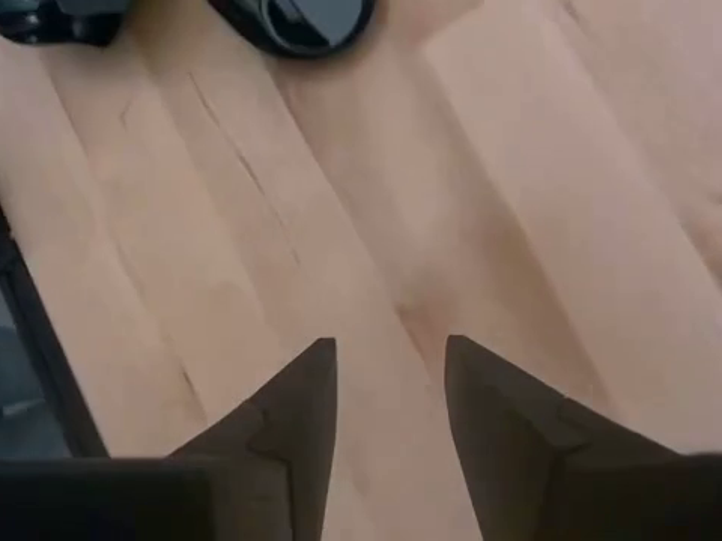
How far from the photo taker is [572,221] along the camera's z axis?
0.159m

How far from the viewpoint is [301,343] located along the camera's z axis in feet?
0.612

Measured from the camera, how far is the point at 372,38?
176mm

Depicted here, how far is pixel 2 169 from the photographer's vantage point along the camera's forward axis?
0.227 meters

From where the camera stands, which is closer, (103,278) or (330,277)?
(330,277)

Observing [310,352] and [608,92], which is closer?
[310,352]

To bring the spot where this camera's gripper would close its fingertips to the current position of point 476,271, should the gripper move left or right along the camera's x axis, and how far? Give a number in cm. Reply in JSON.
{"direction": "right", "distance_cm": 3.1}

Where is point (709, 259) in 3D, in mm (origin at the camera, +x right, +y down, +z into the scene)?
(105, -3, 149)

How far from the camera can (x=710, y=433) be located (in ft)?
0.491

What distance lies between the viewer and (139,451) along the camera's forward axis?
20.9cm

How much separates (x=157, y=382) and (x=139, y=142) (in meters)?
0.103

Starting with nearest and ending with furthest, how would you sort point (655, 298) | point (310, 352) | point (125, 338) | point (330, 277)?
point (310, 352), point (655, 298), point (330, 277), point (125, 338)

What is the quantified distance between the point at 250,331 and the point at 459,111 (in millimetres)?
113

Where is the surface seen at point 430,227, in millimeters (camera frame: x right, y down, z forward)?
(24, -15, 172)

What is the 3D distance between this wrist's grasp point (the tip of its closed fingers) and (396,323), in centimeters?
6.7

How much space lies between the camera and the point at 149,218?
0.204m

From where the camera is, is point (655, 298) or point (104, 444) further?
point (104, 444)

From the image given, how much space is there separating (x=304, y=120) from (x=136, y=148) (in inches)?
3.07

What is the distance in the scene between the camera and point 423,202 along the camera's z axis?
172 millimetres

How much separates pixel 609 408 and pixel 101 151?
223mm

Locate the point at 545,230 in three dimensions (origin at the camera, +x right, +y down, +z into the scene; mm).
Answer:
(60, -13, 161)

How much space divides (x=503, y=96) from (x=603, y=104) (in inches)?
1.22

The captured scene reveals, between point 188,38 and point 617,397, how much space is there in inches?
8.17

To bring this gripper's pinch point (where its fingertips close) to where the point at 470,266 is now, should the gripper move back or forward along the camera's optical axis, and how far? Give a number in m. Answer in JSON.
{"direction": "forward", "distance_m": 0.059}

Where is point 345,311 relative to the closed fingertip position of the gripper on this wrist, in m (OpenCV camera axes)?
(-0.014, -0.004, 0.072)

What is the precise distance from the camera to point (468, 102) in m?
0.167

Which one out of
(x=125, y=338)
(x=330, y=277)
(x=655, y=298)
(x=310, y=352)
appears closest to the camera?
(x=310, y=352)
